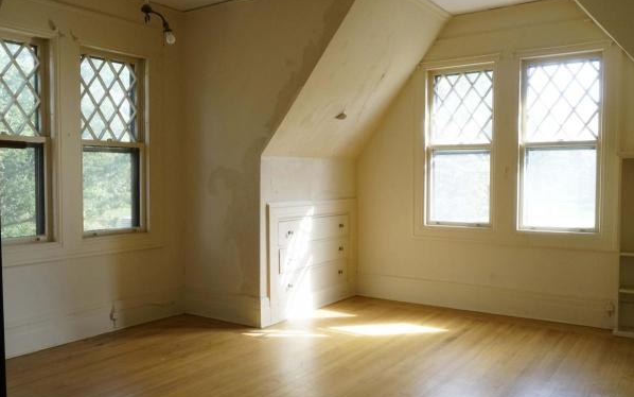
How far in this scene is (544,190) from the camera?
15.6ft

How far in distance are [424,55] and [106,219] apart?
3048 millimetres

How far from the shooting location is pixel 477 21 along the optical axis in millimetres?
4947

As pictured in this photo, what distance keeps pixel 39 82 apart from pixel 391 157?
3.04 meters

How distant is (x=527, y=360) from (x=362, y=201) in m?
2.35

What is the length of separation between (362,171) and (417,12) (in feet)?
5.43

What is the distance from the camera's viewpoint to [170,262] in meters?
4.84

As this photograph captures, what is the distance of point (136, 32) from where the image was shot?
4.48 meters

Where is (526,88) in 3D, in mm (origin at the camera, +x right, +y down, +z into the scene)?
(1720, -901, 4796)

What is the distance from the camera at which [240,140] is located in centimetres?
459

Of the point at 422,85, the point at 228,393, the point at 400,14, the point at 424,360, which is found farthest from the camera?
the point at 422,85

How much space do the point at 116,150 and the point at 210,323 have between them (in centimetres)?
156

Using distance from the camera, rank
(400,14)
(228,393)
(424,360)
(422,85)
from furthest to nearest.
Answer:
(422,85)
(400,14)
(424,360)
(228,393)

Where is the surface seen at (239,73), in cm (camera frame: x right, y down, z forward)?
(-62, -99, 458)

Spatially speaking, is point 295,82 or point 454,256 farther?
point 454,256

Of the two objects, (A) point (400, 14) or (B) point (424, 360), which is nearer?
(B) point (424, 360)

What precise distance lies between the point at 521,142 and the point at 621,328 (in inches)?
63.5

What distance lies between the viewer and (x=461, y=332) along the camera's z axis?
4363 mm

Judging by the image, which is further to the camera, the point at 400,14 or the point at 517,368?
the point at 400,14

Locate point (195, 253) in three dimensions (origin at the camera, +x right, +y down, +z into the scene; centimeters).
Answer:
(-103, 47, 488)

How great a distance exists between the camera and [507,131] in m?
4.83

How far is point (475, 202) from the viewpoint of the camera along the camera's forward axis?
508 cm

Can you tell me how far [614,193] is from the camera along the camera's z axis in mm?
4428
